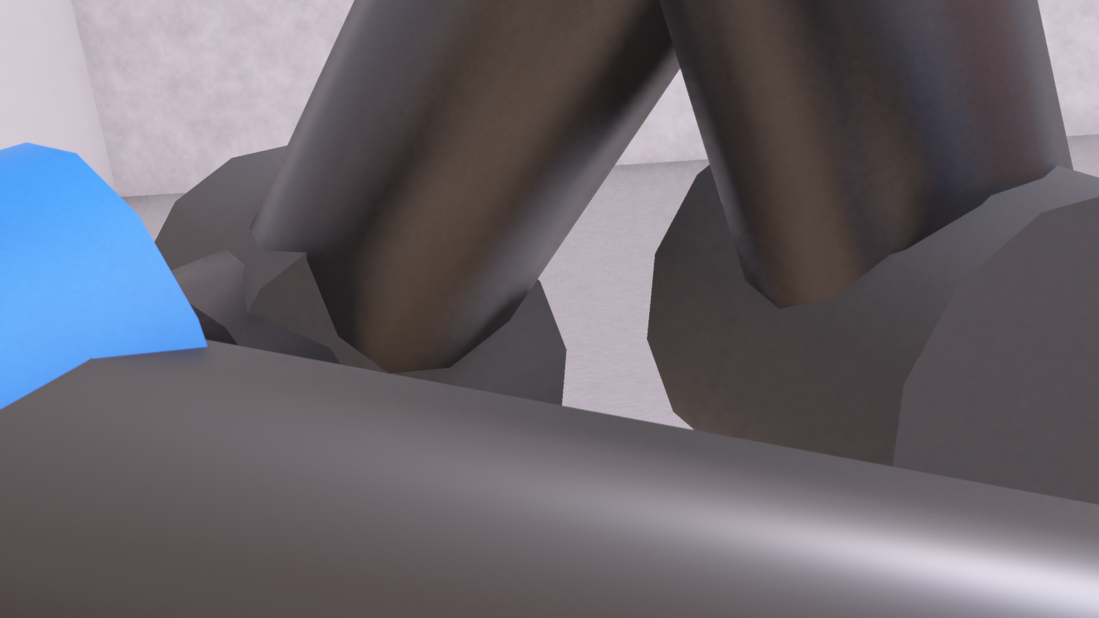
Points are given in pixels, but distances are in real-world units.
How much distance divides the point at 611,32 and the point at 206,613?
0.652 ft

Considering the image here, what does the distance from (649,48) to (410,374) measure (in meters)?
0.125

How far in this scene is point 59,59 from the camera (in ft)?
14.182

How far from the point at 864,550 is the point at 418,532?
2.02 inches

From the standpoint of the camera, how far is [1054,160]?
352mm

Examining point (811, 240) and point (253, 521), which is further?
point (811, 240)

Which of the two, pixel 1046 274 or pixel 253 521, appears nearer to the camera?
pixel 253 521

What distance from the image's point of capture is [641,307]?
10.566ft

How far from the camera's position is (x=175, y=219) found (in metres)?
0.511

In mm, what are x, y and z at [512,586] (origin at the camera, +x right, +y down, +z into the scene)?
(-4, 31, 190)

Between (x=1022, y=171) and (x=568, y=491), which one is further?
(x=1022, y=171)

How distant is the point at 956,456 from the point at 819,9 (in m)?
0.091

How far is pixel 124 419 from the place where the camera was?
196 millimetres

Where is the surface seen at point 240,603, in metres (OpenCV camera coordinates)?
(-0.034, 0.033, 0.190)

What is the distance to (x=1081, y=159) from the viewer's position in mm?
3698

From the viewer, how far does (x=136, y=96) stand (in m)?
4.440

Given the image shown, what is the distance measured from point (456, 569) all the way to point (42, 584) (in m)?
0.046

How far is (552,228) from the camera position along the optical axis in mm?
417

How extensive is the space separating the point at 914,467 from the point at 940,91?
73 millimetres

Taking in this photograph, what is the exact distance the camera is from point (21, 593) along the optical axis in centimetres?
19.0

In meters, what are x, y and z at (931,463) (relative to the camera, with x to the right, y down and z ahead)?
(0.075, 0.030, 0.332)
